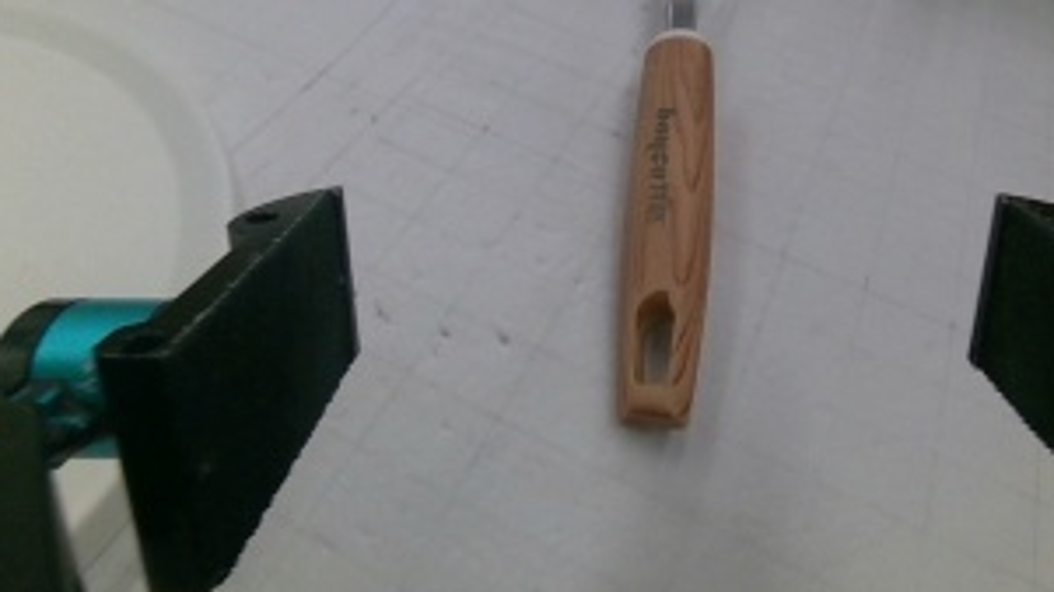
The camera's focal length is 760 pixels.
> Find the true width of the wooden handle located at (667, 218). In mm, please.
22
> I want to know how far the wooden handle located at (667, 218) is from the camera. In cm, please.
19.4
